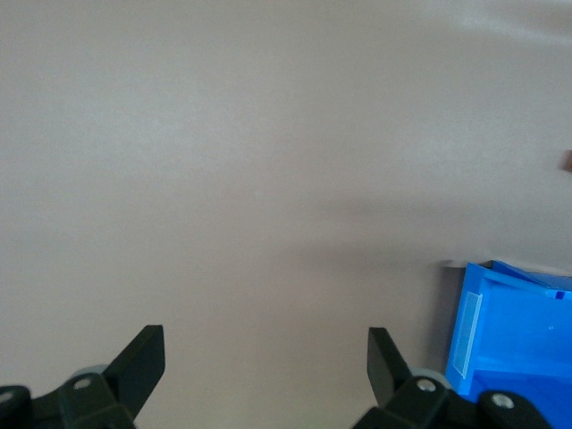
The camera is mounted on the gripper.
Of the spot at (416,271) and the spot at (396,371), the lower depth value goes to the spot at (396,371).
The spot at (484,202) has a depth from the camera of 625 mm.
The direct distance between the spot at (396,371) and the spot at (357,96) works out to 549 mm.
